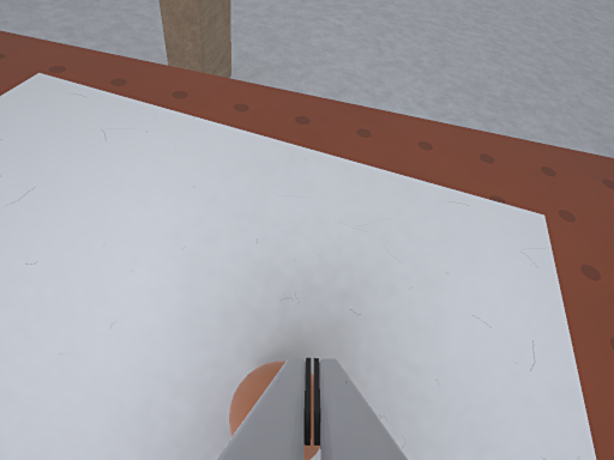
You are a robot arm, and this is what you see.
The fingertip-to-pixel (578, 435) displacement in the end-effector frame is 12.7 centimeters right, 6.9 centimeters down and 6.2 centimeters forward.
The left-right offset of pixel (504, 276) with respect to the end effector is 12.1 centimeters right.
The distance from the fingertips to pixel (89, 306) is 13.7 centimeters.
